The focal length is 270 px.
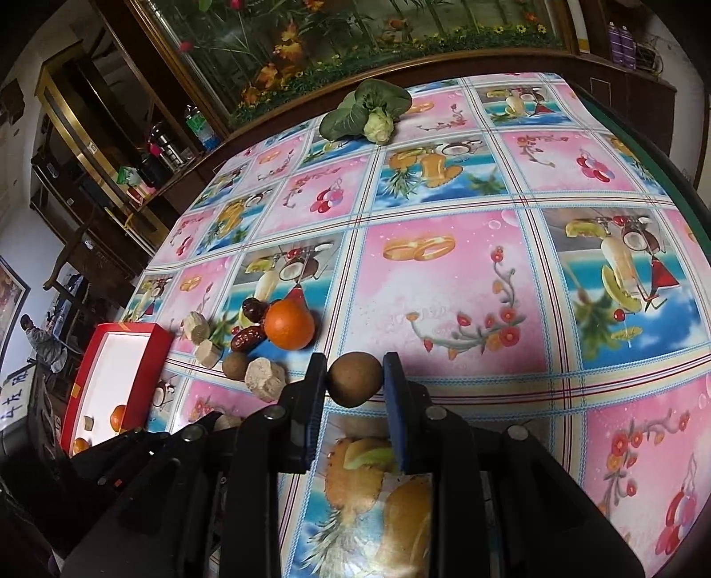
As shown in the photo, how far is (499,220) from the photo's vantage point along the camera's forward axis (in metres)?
0.177

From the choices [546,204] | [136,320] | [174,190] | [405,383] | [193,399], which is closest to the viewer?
[405,383]

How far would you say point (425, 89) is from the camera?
350 mm

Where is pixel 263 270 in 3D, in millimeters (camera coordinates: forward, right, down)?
(254, -86, -22)

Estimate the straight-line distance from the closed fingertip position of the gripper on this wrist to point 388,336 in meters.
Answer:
0.041

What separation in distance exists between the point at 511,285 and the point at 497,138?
8.12 inches

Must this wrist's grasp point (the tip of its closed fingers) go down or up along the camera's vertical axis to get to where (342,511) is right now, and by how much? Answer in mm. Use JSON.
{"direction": "down", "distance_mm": 78}

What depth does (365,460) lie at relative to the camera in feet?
0.407

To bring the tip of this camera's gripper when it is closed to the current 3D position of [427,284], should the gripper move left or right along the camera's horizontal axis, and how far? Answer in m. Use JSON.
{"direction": "right", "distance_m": 0.047}

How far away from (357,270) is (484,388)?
12.4cm

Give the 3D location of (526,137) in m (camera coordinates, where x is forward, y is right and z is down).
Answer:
(0.226, 0.196, -0.176)

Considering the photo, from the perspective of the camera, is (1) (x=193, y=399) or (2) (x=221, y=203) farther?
(2) (x=221, y=203)

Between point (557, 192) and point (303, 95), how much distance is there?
48.64 inches

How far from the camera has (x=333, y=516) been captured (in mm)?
109

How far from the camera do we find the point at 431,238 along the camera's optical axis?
0.193 m

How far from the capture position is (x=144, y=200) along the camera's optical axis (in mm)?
1494

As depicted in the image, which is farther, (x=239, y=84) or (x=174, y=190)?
(x=174, y=190)

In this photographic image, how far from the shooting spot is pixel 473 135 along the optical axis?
0.855ft

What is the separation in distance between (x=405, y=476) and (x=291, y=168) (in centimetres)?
42.0

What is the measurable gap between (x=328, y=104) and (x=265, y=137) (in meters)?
0.383

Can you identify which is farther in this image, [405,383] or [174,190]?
[174,190]

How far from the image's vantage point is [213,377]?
0.659 feet

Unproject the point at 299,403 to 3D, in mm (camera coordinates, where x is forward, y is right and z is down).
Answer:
(87, -18, 37)

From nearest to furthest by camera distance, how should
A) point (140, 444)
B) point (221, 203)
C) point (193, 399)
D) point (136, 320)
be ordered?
point (140, 444), point (193, 399), point (136, 320), point (221, 203)

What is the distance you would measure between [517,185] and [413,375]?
18.1 centimetres

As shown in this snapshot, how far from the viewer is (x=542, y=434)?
3.74 inches

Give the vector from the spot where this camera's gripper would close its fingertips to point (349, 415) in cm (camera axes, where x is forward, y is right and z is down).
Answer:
(1.4, -0.3, 3.2)
